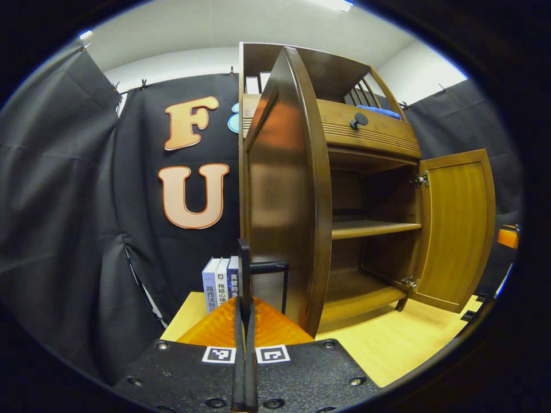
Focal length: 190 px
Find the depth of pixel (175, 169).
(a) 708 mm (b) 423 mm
(a)

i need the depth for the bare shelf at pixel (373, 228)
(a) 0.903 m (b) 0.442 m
(b)

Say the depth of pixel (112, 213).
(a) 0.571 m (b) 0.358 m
(a)

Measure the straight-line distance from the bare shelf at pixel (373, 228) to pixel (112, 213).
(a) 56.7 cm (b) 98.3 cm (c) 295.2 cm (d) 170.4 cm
(b)

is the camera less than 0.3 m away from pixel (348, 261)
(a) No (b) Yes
(a)

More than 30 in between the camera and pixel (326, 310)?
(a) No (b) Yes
(a)

